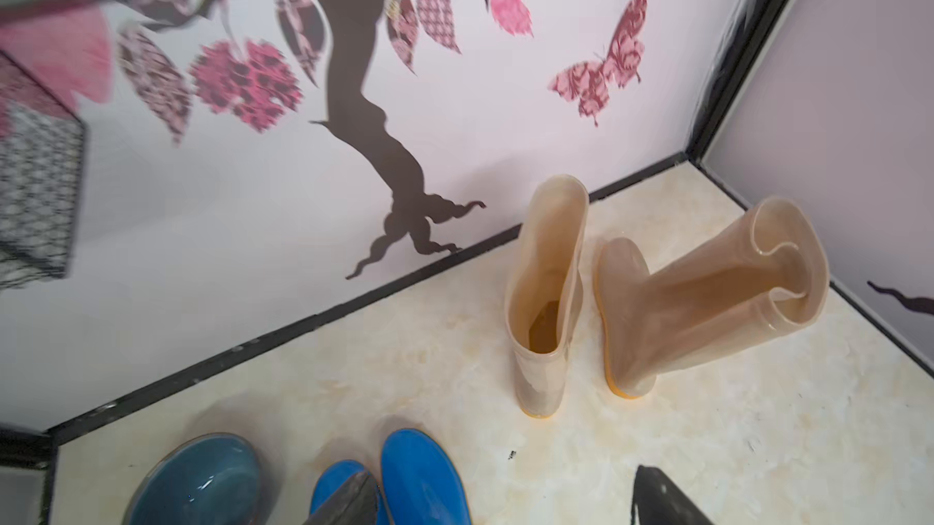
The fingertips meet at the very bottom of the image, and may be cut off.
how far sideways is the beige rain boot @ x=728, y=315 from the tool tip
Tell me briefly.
Close to 0.19 m right.
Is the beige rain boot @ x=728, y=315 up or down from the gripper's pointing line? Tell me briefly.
It's down in the gripper's frame.
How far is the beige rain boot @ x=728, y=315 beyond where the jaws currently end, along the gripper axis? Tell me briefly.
0.19 m from the fingertips.
